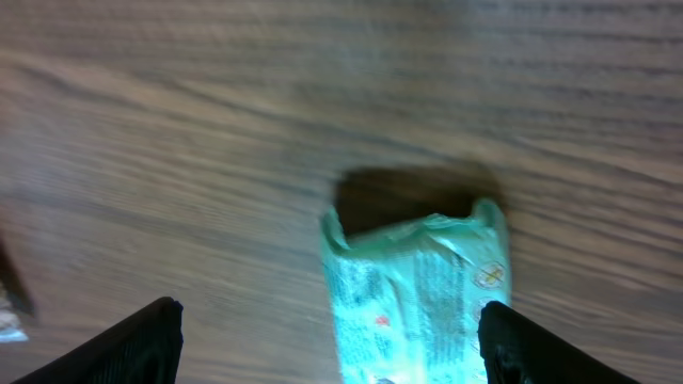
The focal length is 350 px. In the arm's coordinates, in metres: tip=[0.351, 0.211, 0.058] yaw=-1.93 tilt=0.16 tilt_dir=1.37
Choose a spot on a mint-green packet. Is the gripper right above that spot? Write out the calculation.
Mint-green packet: at (416, 273)
Going straight down, the gripper lands at: (362, 207)
Offset right in the image ≈ 0.024 m
Offset up in the image ≈ -0.012 m
Image right, in the arm's axes = (cos(yaw), sin(yaw)) = (cos(-1.93), sin(-1.93)) = (-0.352, -0.936)
Image up, in the arm's axes = (-sin(yaw), cos(yaw)) = (0.936, -0.352)
Move = offset right × image right + offset up × image up = 0.024 × (-0.352, -0.936) + (-0.012) × (0.936, -0.352) = (-0.020, -0.018) m
Target = tip + move = (0.351, 0.211) + (-0.020, -0.018) = (0.331, 0.193) m
Distance to move = √((-0.020)² + (-0.018)²) = 0.027 m
Lined up (within 0.02 m)? 0.027 ≥ 0.02, so no
